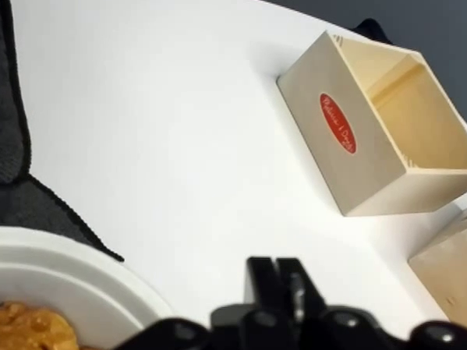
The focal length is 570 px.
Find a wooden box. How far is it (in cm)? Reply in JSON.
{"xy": [392, 147], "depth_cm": 39.6}
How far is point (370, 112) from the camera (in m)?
0.408
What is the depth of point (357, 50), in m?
0.468
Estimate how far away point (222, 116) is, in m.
0.414
